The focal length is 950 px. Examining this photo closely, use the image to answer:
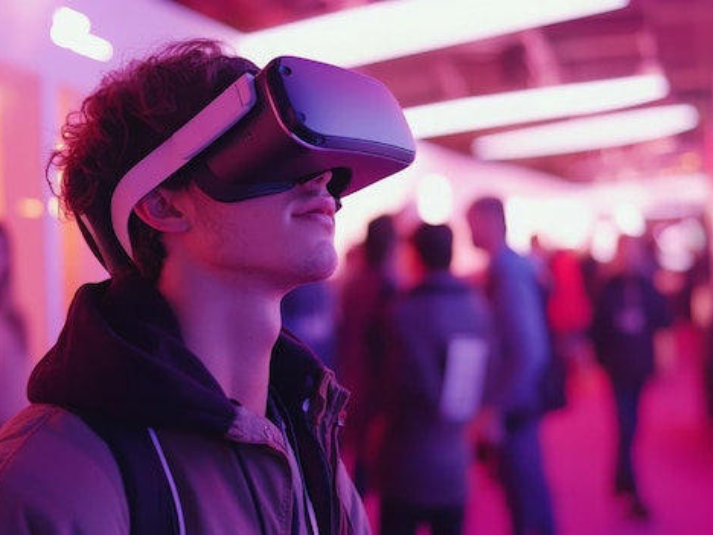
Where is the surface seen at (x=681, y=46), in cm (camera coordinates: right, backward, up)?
(297, -880, 202)

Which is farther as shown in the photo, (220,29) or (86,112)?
(220,29)

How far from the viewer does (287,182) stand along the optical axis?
46.0 inches

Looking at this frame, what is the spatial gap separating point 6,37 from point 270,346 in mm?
2667

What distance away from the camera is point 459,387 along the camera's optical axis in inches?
121

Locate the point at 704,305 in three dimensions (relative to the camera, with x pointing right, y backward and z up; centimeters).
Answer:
(404, -1120, -44)

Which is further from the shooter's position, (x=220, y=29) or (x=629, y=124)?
(x=629, y=124)

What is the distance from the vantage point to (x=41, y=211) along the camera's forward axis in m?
3.77

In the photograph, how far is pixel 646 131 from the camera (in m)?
13.0

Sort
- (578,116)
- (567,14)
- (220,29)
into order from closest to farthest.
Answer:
1. (220,29)
2. (567,14)
3. (578,116)

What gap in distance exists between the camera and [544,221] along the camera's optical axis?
53.1 ft

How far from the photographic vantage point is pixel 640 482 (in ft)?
19.4

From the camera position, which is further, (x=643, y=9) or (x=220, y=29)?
(x=643, y=9)

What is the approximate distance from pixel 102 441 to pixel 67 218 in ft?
1.67

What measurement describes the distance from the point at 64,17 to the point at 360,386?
181 centimetres

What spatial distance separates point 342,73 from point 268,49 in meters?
3.70

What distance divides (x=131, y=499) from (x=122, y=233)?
38 centimetres

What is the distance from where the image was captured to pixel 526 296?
3740mm

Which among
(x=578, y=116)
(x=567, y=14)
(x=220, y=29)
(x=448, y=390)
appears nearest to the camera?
(x=448, y=390)

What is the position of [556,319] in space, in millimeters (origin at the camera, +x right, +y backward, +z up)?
(1322, -6329, -342)

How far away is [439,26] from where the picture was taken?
18.0 feet

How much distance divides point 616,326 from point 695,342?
362 inches

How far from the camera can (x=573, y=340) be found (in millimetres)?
6584
